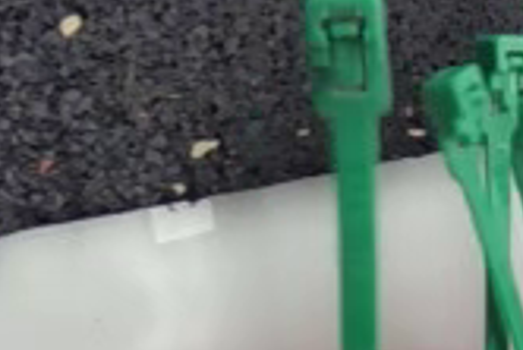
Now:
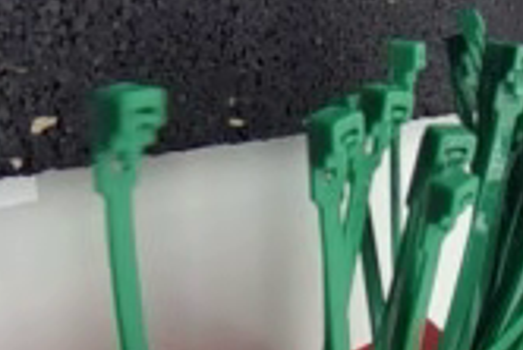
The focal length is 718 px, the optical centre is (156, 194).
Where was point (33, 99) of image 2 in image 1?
[190, 124]
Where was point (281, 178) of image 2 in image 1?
hidden
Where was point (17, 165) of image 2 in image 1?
[180, 191]
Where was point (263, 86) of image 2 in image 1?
hidden
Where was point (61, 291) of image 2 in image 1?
[247, 322]
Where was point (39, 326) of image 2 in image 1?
out of view
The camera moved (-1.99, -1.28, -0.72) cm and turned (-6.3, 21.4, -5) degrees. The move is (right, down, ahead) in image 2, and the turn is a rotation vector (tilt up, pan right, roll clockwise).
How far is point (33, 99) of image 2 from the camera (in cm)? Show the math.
Match in image 1: (190, 124)
Lens distortion: small
With the camera's turn undone = (190, 124) rotated by (6.3, -21.4, 5) degrees = (-78, 27)
Shift in x = -78 - 33 = -111 px
Pixels from centre = -78 - 156 = -234 px
Depth = (focal length * move right - pixels from centre * move ahead) / shift = (718 * (-1.99) - (-234) * (-0.72)) / (-111) = (-1428.82 - 168.48) / (-111) = -1597.3 / (-111) = 14.4 cm
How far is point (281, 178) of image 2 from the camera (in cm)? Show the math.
Match in image 1: hidden, so can't triangulate
Estimated depth: about 21.3 cm
